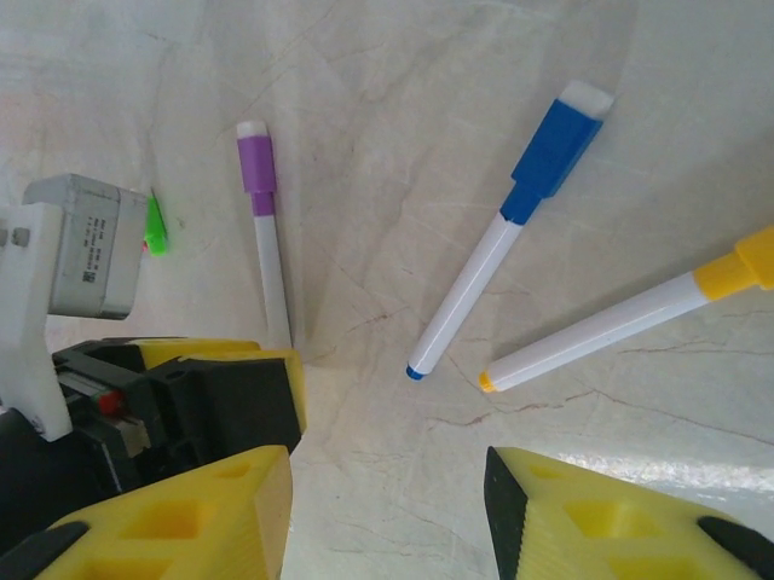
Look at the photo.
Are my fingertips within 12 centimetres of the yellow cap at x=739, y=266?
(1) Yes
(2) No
(1)
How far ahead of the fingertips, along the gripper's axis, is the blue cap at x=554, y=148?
6 centimetres.
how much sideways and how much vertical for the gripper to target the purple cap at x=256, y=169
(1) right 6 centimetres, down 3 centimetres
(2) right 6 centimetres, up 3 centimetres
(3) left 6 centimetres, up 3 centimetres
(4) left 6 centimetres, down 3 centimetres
(3)
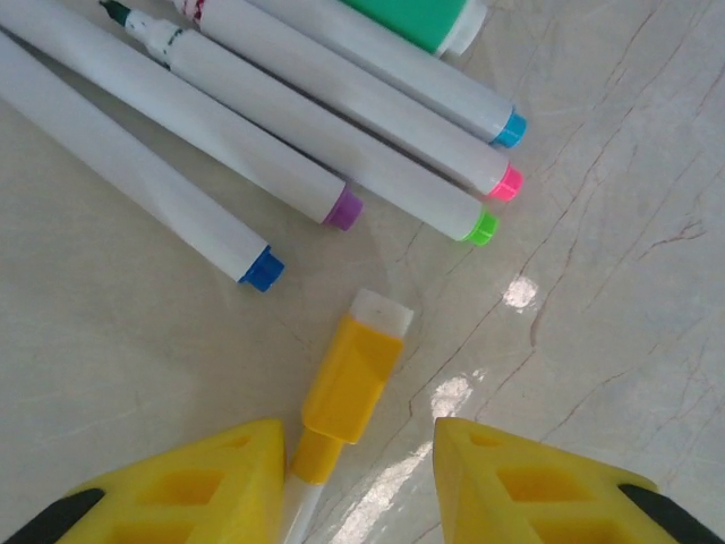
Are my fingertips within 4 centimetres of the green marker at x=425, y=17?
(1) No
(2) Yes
(1)
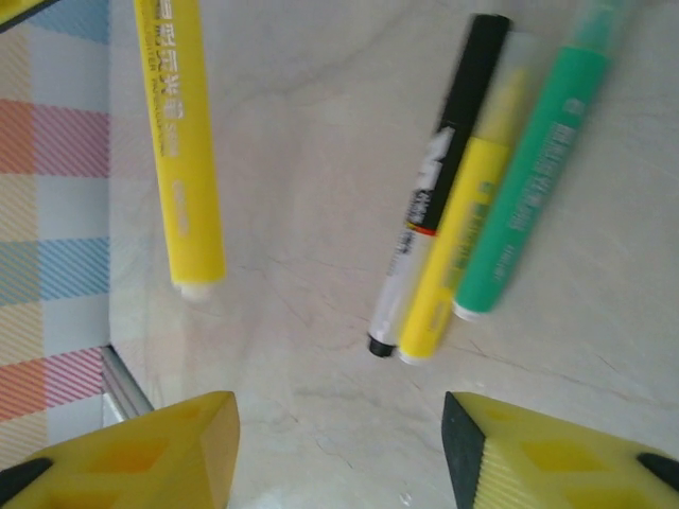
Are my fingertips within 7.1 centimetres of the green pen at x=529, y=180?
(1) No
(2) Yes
(1)
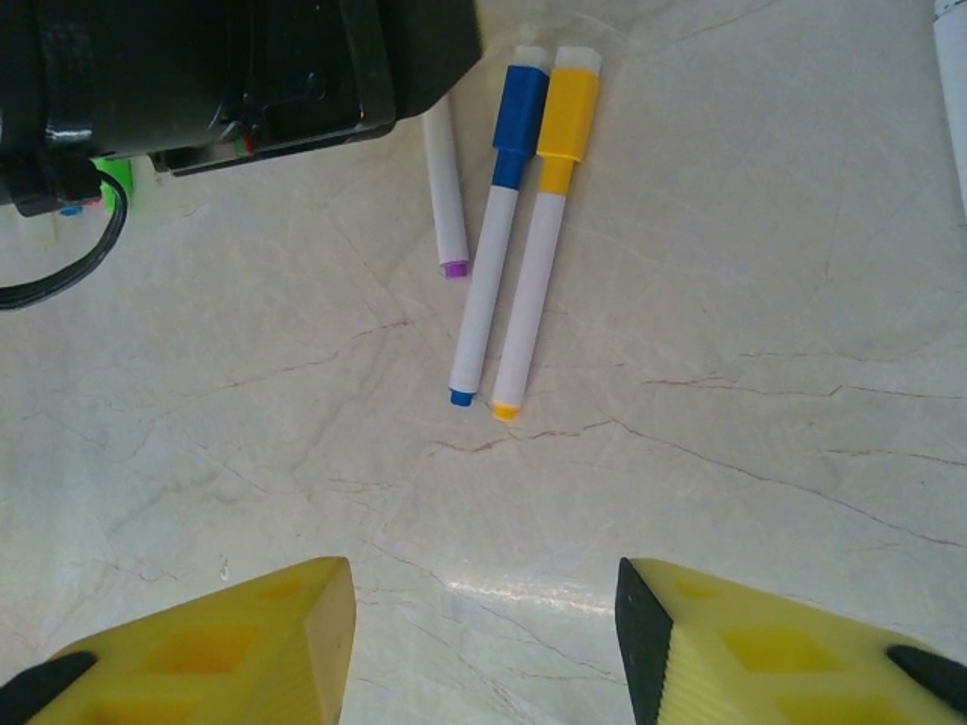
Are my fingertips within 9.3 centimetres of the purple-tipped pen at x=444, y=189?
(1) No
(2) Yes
(1)
